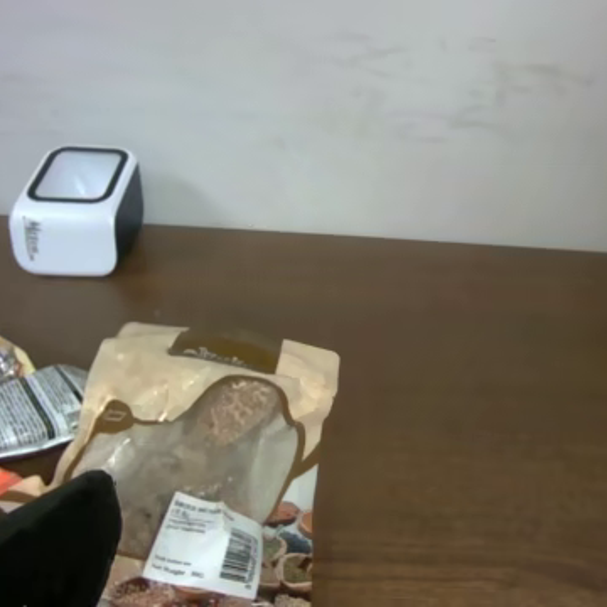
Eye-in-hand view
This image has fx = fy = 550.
Pushing the packet at x=7, y=422 leftward: does that bring it nearer the image centre? -> no
When packing items in order from the camera's right side to its left side, would the gripper be packed before the packet at x=7, y=422? -> yes
